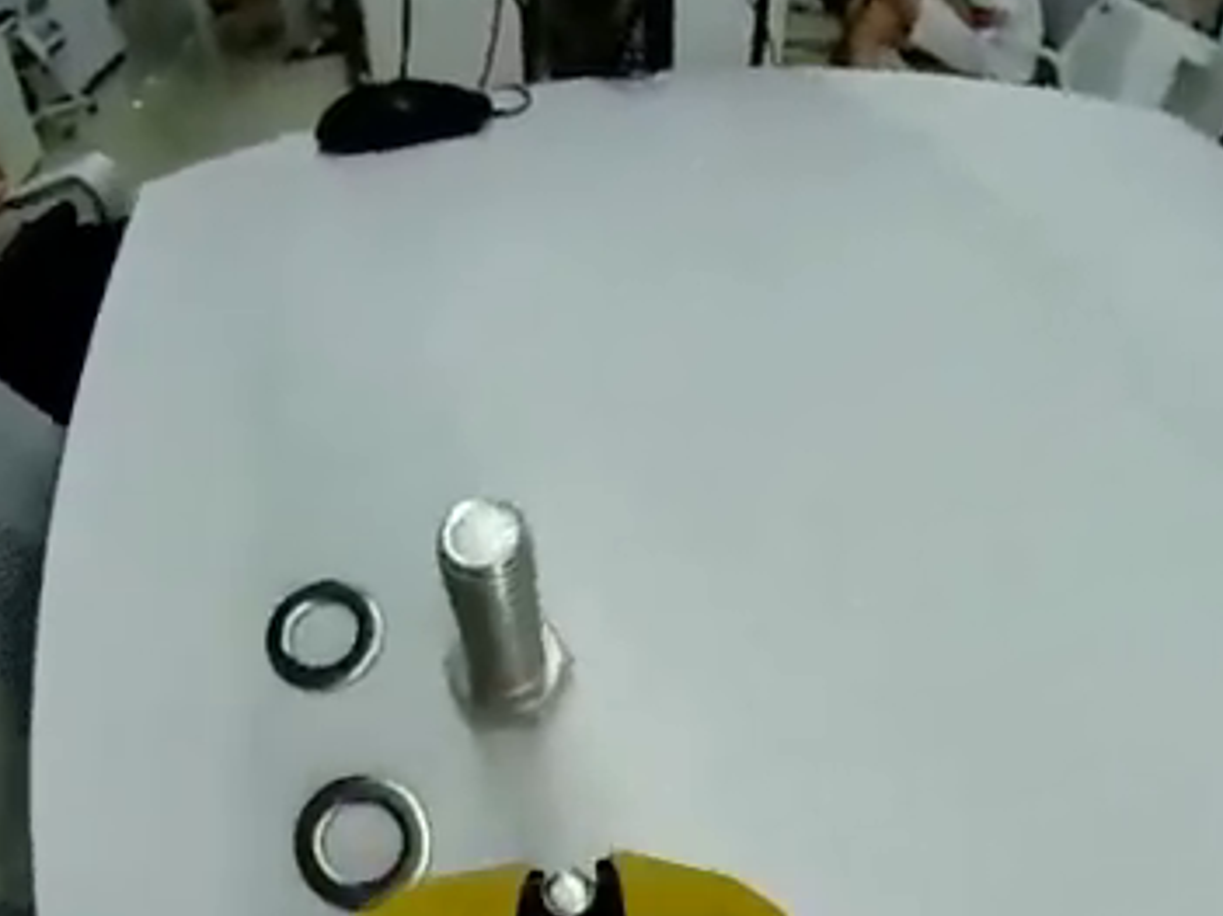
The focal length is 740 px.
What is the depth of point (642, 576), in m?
0.220
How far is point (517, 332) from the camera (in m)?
0.291
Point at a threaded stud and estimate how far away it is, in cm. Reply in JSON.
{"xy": [493, 611], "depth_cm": 15.5}
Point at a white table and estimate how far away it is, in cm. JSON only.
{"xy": [1050, 402], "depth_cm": 26.1}
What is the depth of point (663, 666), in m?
0.202
